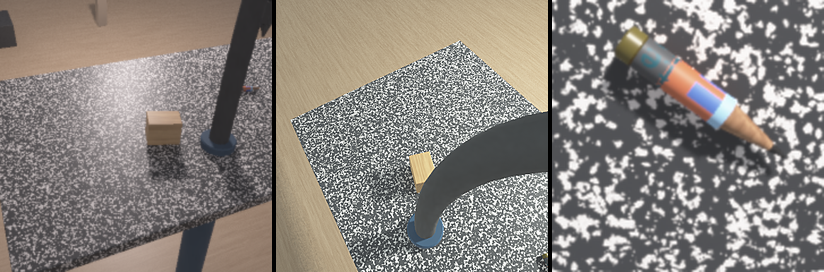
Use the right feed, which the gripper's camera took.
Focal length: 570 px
| est. distance the surface at column 609, row 215 to the marker at column 689, row 87 (cm) | 7.7 |
| camera depth of the marker at column 689, row 87 (cm) | 24.0 |
| the surface at column 611, row 224 ↔ the surface at column 701, row 94 distance (cm) | 8.1 |
| viewer distance to the surface at column 611, row 224 (cm) | 27.4 |
| camera range to the surface at column 701, row 94 (cm) | 24.0 |
